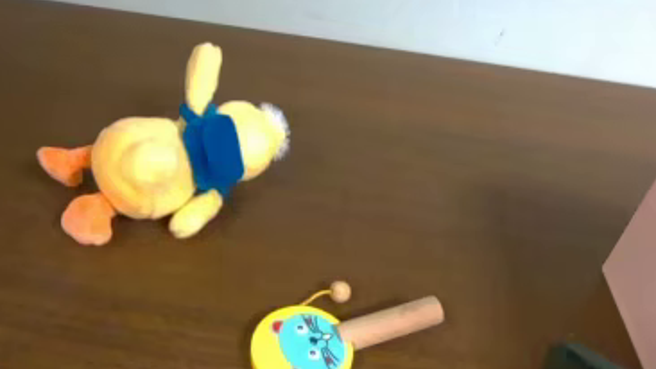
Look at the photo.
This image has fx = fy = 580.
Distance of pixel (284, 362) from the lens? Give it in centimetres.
Around 27.7 centimetres.

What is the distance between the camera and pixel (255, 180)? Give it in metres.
The depth is 0.403 metres.

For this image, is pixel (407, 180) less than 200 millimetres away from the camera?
no

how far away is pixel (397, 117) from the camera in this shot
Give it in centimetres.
Pixel (397, 117) sits about 50.3 centimetres away.

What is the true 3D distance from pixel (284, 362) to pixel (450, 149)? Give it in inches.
Just about 10.0 inches.

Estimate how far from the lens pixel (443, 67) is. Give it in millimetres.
Around 597 millimetres.

